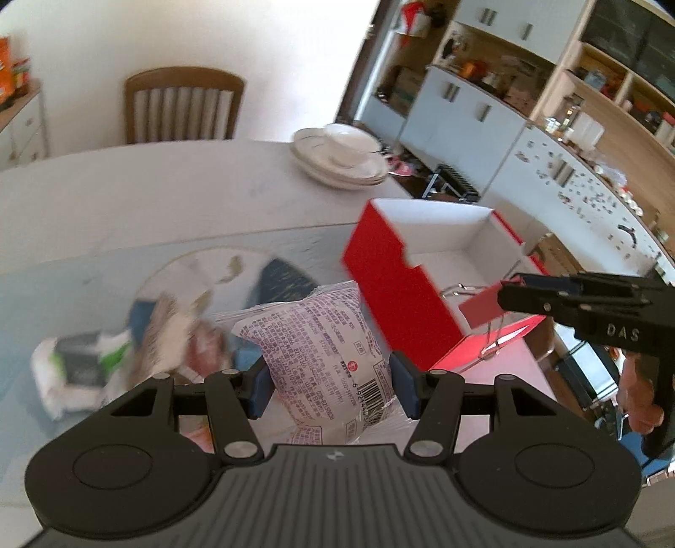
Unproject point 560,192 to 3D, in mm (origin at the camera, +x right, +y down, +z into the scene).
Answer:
(1374, -538, 1506)

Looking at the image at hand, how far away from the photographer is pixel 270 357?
0.129 m

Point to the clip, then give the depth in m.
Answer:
(481, 310), 0.217 m

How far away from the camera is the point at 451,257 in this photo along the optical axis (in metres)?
0.552

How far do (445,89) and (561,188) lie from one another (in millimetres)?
1218

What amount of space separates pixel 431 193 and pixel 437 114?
0.680 meters

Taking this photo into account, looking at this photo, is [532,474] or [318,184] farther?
[318,184]

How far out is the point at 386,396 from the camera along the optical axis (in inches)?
5.27

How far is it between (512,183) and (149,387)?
221.4 cm

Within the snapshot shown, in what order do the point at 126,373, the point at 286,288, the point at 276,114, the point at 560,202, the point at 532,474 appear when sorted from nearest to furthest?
the point at 532,474, the point at 126,373, the point at 286,288, the point at 276,114, the point at 560,202

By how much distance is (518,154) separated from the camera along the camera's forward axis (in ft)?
5.564

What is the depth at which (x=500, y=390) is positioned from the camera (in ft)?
0.269

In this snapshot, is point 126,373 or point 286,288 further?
point 286,288

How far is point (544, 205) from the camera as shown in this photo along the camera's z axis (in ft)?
5.313

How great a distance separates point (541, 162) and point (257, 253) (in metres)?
1.951

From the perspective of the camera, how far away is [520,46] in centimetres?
139.8

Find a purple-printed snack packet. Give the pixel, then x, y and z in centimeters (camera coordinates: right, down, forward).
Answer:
(320, 350), at (-0.6, 2.9, 13.1)

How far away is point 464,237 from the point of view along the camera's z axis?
0.543 metres

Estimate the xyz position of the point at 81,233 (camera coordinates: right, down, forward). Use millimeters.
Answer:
(-354, -66, 333)

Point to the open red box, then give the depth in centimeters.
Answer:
(396, 278), 35.1 centimeters
